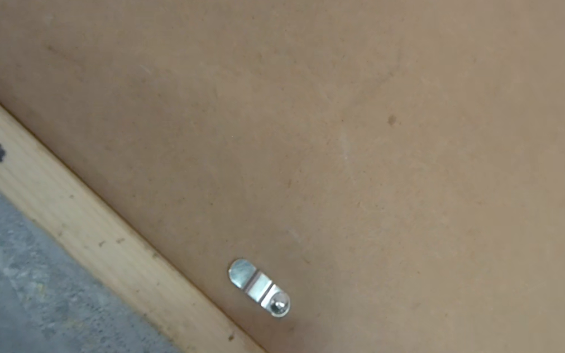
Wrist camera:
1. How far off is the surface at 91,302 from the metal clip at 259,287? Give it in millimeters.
Just about 51 millimeters.
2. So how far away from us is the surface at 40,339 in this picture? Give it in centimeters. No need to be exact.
Maybe 11 centimeters.
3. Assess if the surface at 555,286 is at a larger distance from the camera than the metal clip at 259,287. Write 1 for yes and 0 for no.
1
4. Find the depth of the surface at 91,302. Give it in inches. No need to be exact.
It's 5 inches away.
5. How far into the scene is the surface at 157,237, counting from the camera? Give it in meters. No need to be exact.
Estimated at 0.12 meters.
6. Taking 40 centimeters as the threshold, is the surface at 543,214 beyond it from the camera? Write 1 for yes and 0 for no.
0
